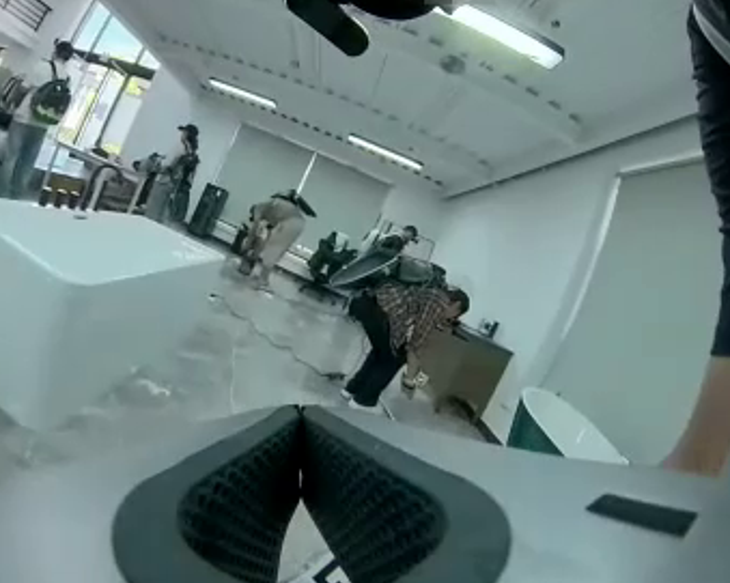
Query: What is the depth value of the surface at (x=399, y=136)?
[1] 440 centimetres [2] 229 centimetres
Result: [1] 440 centimetres
Query: closer to camera: the surface at (x=253, y=121) or the surface at (x=199, y=308)?
[1] the surface at (x=253, y=121) [2] the surface at (x=199, y=308)
Result: [2] the surface at (x=199, y=308)
Query: The surface at (x=253, y=121) and the surface at (x=569, y=37): distance?
[1] 743 centimetres [2] 468 centimetres
Result: [2] 468 centimetres
Query: How far is the surface at (x=212, y=125) from where the picture was taken?
[1] 282 centimetres [2] 173 centimetres [3] 461 centimetres [4] 106 centimetres
Result: [3] 461 centimetres
